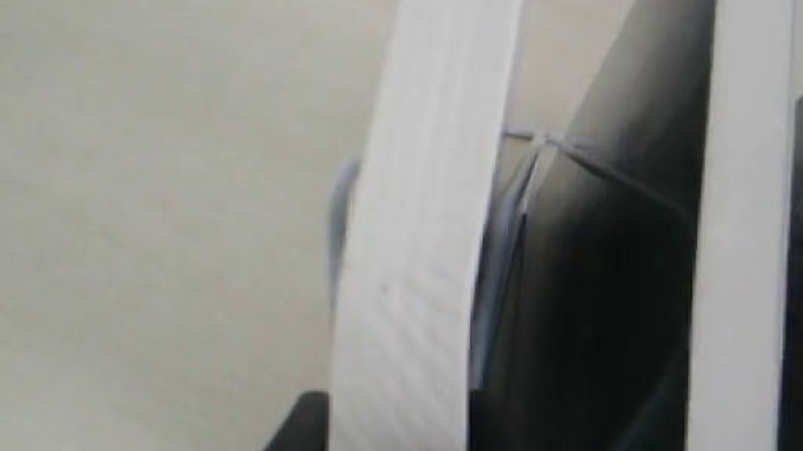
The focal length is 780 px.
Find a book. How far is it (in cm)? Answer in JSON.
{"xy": [434, 133], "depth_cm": 9.7}
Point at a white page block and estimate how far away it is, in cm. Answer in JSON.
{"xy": [410, 290], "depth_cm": 9.2}
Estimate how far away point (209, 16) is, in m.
0.361
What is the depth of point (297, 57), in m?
0.351
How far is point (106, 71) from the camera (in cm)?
35.7
